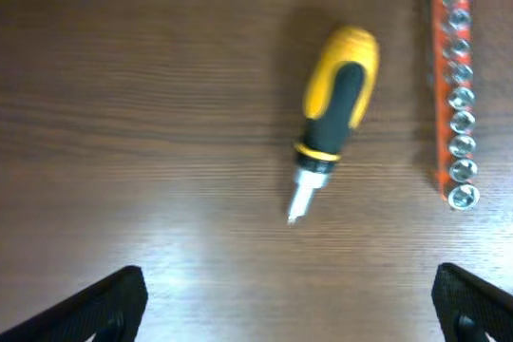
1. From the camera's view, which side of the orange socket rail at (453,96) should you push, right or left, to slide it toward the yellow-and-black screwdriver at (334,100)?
Right
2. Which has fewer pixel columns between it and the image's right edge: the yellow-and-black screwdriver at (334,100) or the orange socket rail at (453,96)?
The orange socket rail
